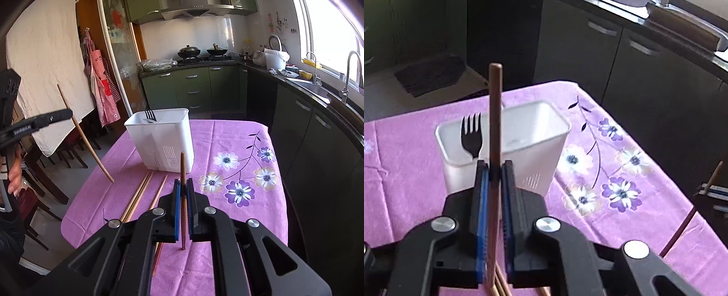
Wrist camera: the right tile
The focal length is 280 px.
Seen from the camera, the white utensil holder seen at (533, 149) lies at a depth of 29.9 centimetres.
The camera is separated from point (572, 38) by 110.3 centimetres.
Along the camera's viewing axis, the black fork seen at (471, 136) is 31.9 centimetres out.
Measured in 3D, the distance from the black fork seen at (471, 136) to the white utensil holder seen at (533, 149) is 7.7 centimetres.
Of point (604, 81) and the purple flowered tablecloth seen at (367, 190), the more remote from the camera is point (604, 81).
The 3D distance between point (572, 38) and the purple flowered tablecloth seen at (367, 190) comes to 97.6 centimetres.
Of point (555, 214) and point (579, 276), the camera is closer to point (579, 276).
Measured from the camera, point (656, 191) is 48.2 centimetres away.
